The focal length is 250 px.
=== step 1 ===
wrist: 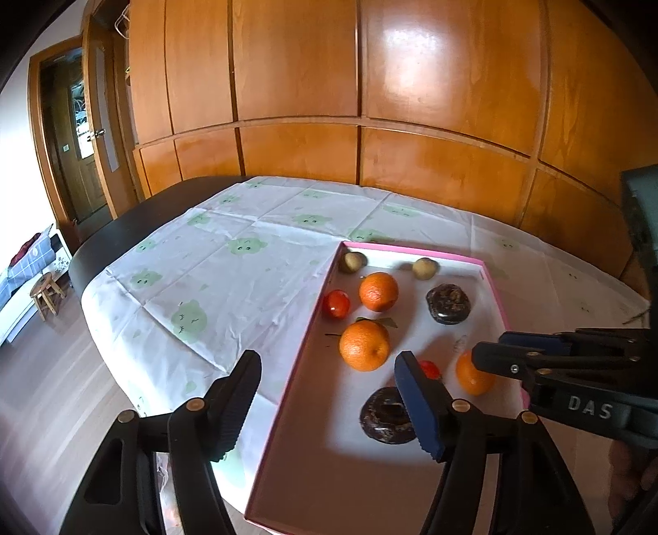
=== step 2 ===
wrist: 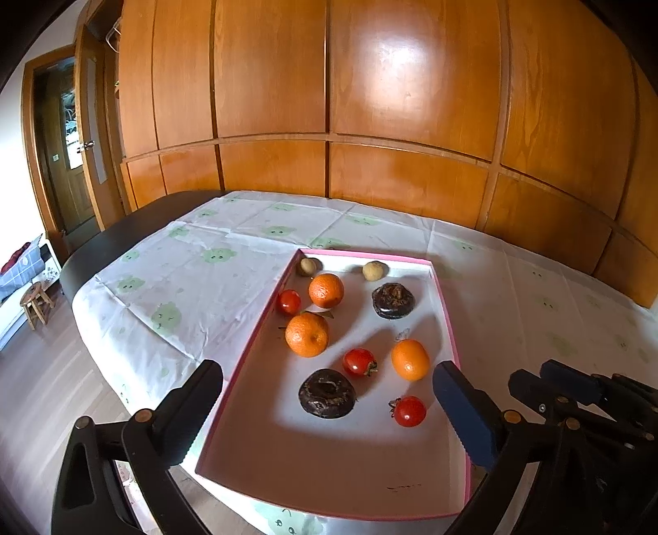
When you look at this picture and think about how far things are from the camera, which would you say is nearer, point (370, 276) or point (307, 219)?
point (370, 276)
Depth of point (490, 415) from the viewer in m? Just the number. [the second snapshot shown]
0.064
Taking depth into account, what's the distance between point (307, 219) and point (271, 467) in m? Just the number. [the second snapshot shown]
0.427
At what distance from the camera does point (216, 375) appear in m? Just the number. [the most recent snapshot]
0.095
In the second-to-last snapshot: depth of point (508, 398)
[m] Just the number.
0.163
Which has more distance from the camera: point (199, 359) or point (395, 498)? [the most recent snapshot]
point (199, 359)
